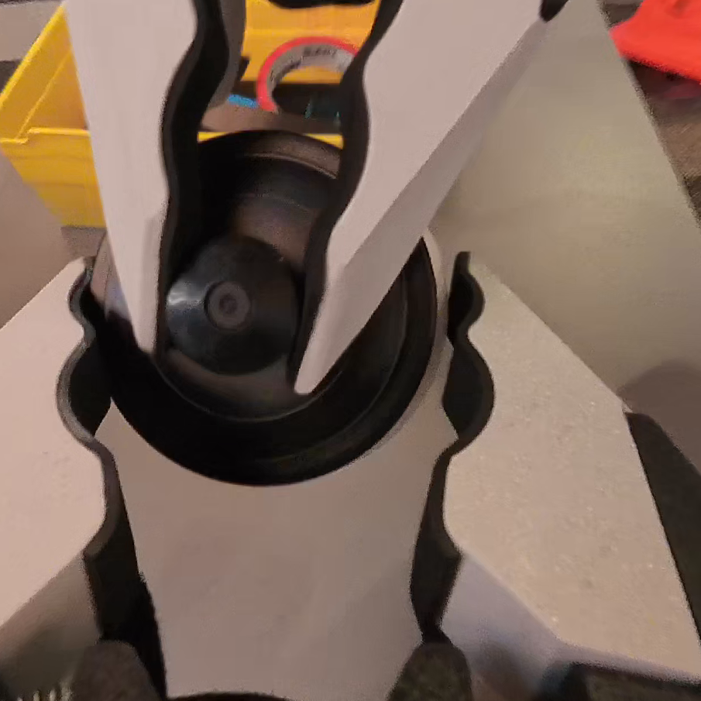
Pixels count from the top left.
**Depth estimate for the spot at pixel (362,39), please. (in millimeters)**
I'd say 518 mm.

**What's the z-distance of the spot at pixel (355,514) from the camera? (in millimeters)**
That's 349 mm.

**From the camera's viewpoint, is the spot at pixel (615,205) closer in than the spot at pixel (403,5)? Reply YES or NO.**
NO

